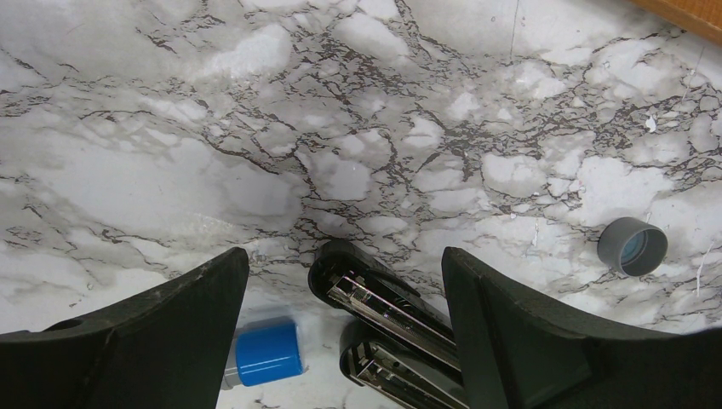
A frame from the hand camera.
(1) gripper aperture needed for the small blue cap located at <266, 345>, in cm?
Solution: 3.1
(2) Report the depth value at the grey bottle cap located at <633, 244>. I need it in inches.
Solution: 8.8
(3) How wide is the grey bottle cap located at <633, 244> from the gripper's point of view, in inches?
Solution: 1.5
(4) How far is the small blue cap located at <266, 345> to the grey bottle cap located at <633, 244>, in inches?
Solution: 8.8
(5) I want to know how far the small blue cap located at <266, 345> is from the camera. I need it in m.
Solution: 0.188
